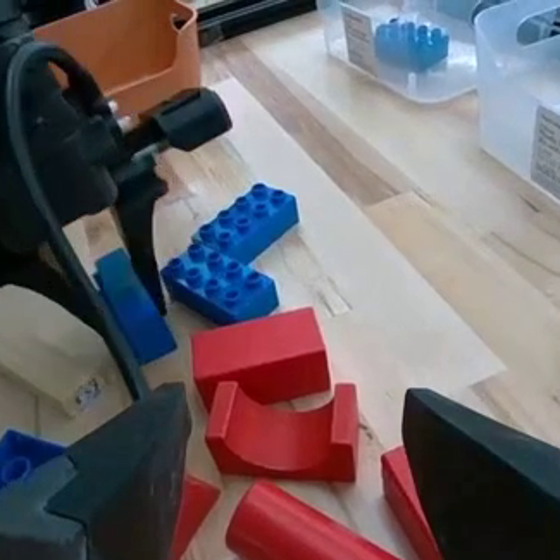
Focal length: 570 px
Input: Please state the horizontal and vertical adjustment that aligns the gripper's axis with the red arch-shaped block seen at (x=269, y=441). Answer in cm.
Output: left: 0.4 / down: 8.0
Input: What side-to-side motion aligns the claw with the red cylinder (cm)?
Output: right: 0.9
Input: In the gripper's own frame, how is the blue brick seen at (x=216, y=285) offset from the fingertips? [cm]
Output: left: 3.1 / down: 3.7 / forward: 20.0
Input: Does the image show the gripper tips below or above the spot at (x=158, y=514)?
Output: above
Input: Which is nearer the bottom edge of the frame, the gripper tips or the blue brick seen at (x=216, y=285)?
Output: the gripper tips
